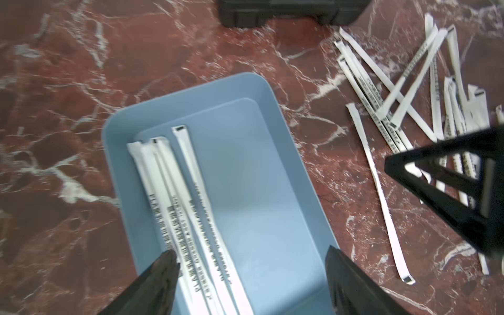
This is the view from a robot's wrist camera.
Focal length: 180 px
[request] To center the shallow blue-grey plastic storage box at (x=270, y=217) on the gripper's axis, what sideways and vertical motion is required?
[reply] Right by 0.023 m, then down by 0.072 m.
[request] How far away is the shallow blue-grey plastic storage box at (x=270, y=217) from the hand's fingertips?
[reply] About 0.125 m.
